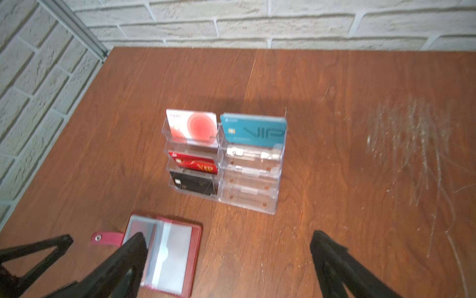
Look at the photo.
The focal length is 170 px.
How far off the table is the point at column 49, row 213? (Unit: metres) 0.000
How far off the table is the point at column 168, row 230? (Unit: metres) 0.016
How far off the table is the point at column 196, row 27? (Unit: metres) 0.050
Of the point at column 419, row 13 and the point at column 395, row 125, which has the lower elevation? point at column 395, row 125
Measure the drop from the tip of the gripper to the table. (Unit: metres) 0.216
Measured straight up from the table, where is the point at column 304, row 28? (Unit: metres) 0.038
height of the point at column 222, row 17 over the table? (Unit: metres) 0.068
